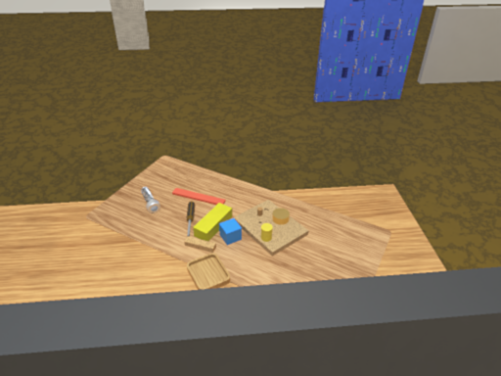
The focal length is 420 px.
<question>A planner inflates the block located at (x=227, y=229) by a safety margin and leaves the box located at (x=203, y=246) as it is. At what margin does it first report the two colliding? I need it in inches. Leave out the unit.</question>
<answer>0.9</answer>
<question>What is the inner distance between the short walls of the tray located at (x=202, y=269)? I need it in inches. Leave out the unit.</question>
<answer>2.8</answer>
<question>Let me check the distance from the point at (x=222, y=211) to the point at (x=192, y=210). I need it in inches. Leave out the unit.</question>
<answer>3.0</answer>
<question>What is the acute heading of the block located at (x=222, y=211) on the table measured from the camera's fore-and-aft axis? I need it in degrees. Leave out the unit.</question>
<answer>31</answer>
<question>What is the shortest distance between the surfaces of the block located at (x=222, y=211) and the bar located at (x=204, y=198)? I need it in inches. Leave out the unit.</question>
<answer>0.8</answer>
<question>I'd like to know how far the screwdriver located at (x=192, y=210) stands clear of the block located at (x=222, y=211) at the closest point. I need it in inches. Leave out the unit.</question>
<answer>0.3</answer>
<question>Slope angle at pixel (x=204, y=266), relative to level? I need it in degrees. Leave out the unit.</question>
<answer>1</answer>
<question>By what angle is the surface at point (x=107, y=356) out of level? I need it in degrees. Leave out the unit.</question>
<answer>90</answer>
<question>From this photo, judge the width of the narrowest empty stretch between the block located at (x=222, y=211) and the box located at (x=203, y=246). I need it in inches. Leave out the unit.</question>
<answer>0.3</answer>
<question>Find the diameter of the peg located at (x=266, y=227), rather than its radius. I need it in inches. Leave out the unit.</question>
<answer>0.9</answer>
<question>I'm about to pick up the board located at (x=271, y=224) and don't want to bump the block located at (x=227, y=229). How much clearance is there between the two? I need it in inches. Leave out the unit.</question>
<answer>0.6</answer>
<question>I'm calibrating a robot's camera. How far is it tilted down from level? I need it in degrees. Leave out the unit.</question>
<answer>38</answer>
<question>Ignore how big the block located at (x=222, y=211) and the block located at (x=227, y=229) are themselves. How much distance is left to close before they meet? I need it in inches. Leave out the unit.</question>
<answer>0.4</answer>
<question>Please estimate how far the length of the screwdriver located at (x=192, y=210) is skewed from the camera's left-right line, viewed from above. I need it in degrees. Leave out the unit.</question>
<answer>87</answer>
